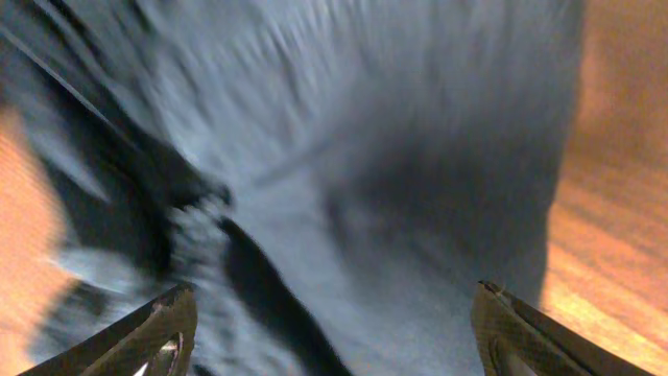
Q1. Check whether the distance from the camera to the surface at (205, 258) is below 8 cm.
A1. No

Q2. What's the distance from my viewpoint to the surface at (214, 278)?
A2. 20.9 cm, roughly.

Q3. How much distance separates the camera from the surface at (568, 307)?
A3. About 15.9 cm from the camera.

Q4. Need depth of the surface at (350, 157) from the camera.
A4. Close to 19.0 cm.

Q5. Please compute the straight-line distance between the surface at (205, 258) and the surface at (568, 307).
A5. Roughly 19.8 cm.

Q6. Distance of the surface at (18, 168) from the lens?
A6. Depth: 26.8 cm.

